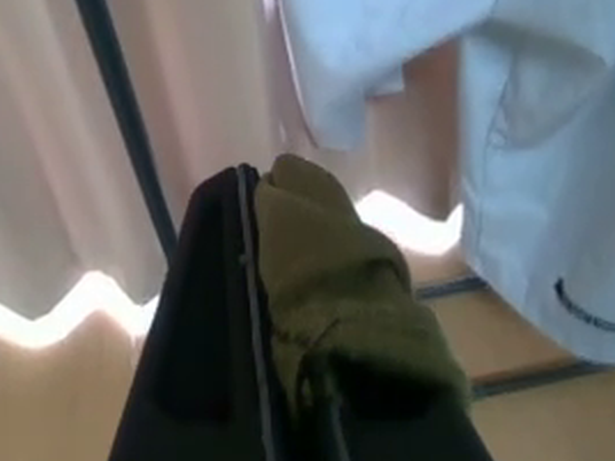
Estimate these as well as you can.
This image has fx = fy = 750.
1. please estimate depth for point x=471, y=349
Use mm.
1063 mm from the camera.
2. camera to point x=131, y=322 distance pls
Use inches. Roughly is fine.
It's 46 in away.
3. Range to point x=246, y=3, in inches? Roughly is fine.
Roughly 30 in from the viewpoint.
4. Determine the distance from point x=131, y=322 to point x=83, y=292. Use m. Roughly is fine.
That's roughly 0.09 m.
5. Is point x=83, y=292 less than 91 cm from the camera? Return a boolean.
false
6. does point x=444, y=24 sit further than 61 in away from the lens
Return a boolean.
false
